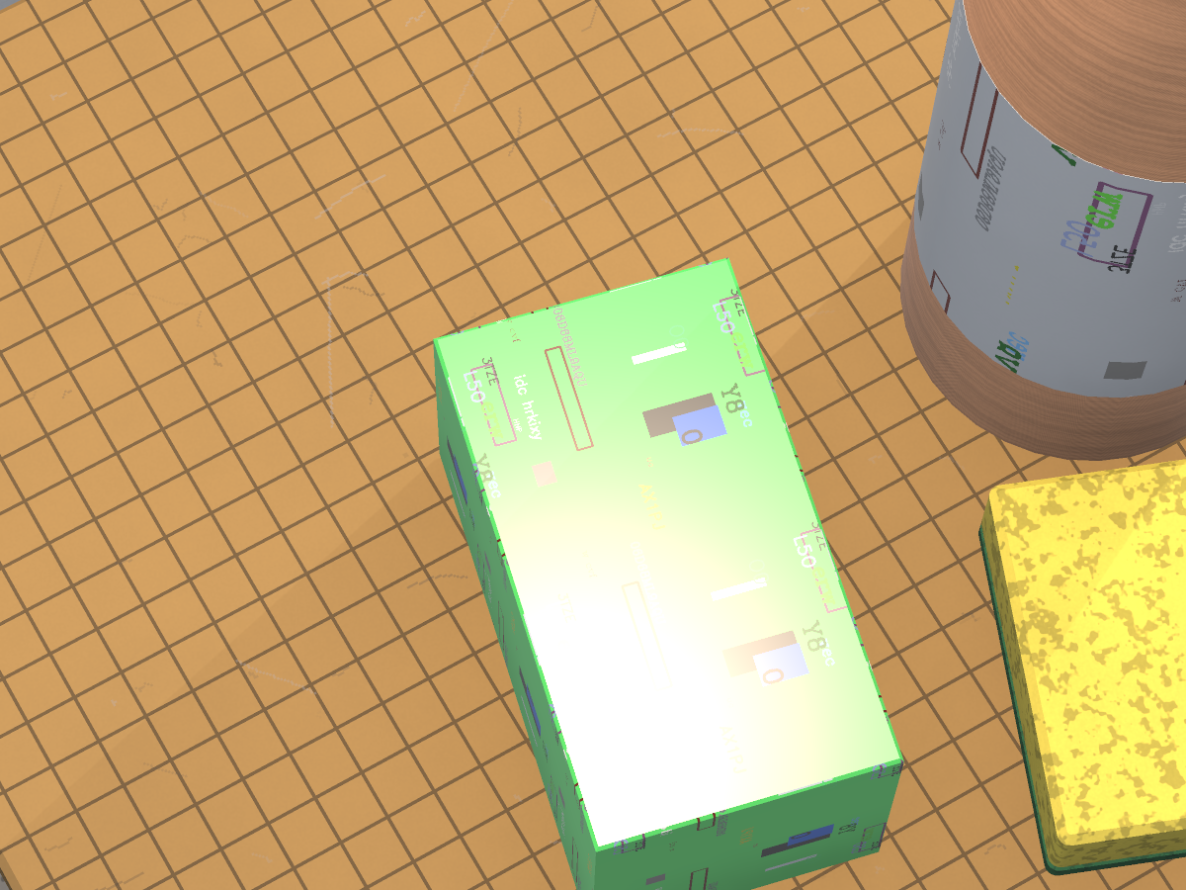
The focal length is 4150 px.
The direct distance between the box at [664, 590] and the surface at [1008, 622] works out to 10 cm.
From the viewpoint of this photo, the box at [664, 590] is 90 cm away.
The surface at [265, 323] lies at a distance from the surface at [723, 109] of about 12 cm.
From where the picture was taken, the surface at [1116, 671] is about 94 cm away.
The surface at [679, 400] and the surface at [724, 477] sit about 2 cm from each other.
